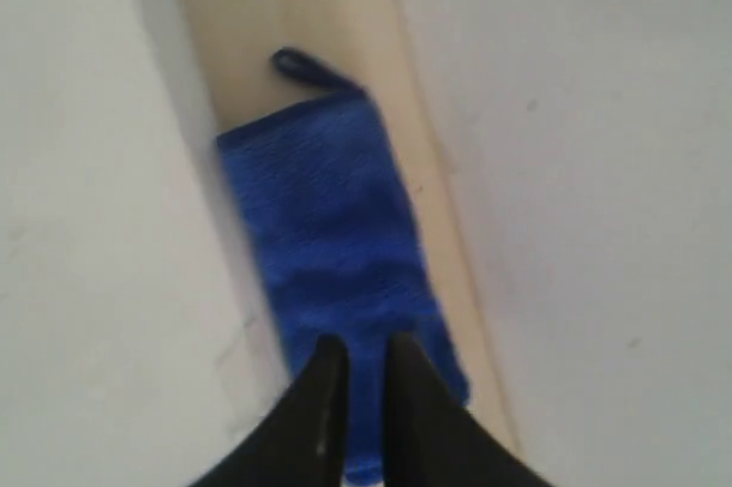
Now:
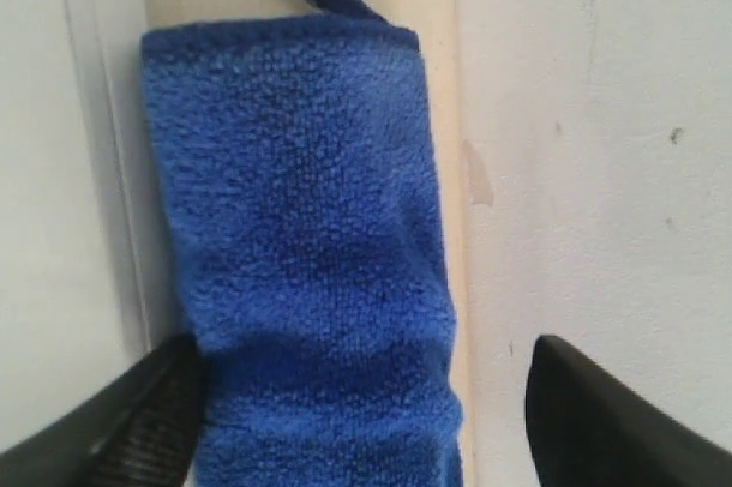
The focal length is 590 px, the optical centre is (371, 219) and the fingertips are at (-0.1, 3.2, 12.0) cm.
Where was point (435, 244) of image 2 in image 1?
[394, 204]
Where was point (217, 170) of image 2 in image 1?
[258, 195]
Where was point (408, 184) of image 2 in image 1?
[367, 175]
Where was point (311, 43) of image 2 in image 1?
[290, 122]
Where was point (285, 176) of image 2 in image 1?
[291, 189]
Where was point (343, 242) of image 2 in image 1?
[329, 215]
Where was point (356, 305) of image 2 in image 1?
[345, 246]
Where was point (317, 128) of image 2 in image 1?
[302, 161]
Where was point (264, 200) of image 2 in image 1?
[284, 203]
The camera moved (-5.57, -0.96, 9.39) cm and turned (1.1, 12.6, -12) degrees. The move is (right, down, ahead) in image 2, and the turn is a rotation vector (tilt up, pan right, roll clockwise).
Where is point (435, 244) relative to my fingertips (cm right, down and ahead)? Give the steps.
Same point in image 1: (394, 204)
Lens distortion: small
Corrected for the turn = (394, 204) rotated by (-1.1, -12.6, 12) degrees = (266, 207)
Parallax in x = 266 - 435 = -169 px
Pixels from centre = 266 - 371 = -105 px
Depth = (focal length * move right - pixels from centre * move ahead) / parallax = (590 * (-5.57) - (-105) * 9.39) / (-169) = (-3286.3 - (-985.95)) / (-169) = -2300.35 / (-169) = 13.6 cm
Right of the camera = (x - centre x) * depth / focal length = (435 - 371) * 13.6 / 590 = 1.5 cm
Down from the camera = (y - centre y) * depth / focal length = (244 - 219) * 13.6 / 590 = 0.6 cm
Offset = (right, down, depth) - fingertips = (1.5, 0.6, 13.6) - (-0.1, 3.2, 12.0) = (1.6, -2.6, 1.6) cm
Between the fingers? no
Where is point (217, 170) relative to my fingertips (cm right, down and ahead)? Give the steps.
Same point in image 1: (258, 195)
Lens distortion: small
Corrected for the turn = (258, 195) rotated by (-1.1, -12.6, 12) degrees = (123, 166)
Parallax in x = 123 - 217 = -94 px
Pixels from centre = 123 - 371 = -248 px
Depth = (focal length * move right - pixels from centre * move ahead) / parallax = (590 * (-5.57) - (-248) * 9.39) / (-94) = (-3286.3 - (-2328.72)) / (-94) = -957.58 / (-94) = 10.2 cm
Right of the camera = (x - centre x) * depth / focal length = (217 - 371) * 10.2 / 590 = -2.7 cm
Down from the camera = (y - centre y) * depth / focal length = (170 - 219) * 10.2 / 590 = -0.8 cm
Offset = (right, down, depth) - fingertips = (-2.7, -0.8, 10.2) - (-0.1, 3.2, 12.0) = (-2.6, -4.0, -1.8) cm
Between the fingers? no
